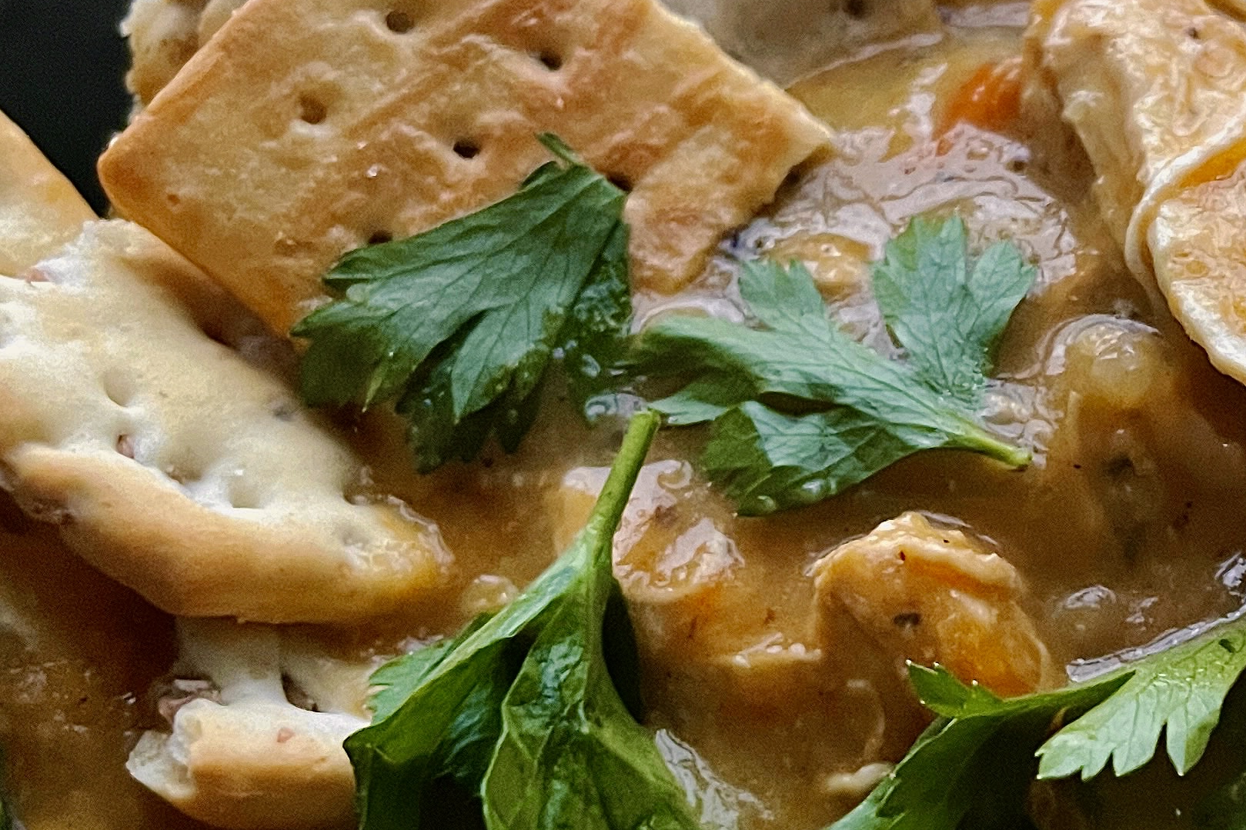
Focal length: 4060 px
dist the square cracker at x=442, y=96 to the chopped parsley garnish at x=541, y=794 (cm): 5
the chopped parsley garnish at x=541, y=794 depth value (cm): 23
